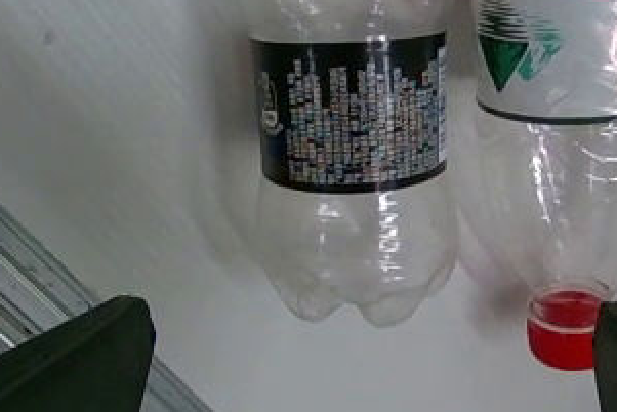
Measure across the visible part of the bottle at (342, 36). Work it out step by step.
Real size ≈ 5.2 cm
Endpoints: (251, 37), (444, 36)
Size in pixels = √((444 − 251)² + (37 − 36)²) = 193 px
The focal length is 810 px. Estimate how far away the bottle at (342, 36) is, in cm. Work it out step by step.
Distance from the camera = focal length × real size ÷ size in pixels = 810 × 5.2 ÷ 193 = 21.8 cm
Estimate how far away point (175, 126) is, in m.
0.256
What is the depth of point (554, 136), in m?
0.236
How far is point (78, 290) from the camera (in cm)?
26.9
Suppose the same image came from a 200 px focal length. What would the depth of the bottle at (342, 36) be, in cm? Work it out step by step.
Distance from the camera = focal length × real size ÷ size in pixels = 200 × 5.2 ÷ 193 = 5.4 cm
